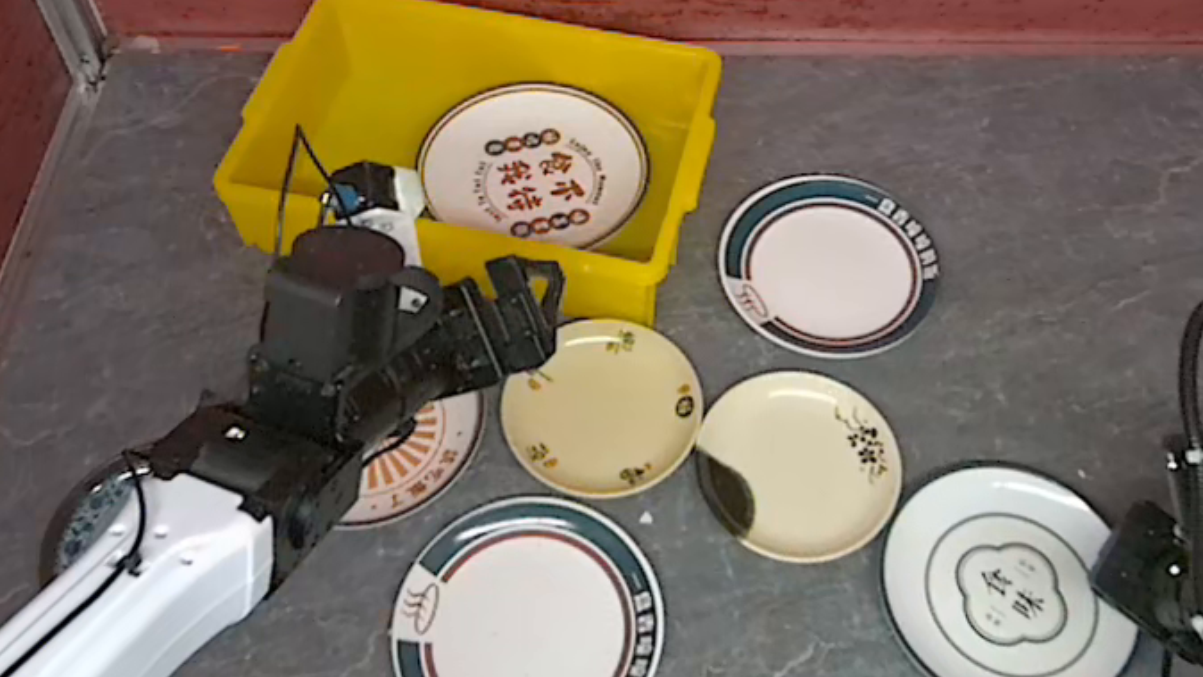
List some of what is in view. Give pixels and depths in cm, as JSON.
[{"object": "white plate red characters", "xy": [532, 163], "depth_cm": 113.0}]
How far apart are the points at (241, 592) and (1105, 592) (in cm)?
53.1
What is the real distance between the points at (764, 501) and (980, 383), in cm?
20.3
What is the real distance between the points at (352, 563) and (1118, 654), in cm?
53.1
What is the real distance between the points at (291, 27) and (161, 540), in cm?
64.3
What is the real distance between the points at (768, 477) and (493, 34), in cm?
49.1
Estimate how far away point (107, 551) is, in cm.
53.8
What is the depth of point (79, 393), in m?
1.005
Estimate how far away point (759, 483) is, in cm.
95.1
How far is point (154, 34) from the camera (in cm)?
127.7
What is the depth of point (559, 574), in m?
0.905
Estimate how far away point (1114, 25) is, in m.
1.270
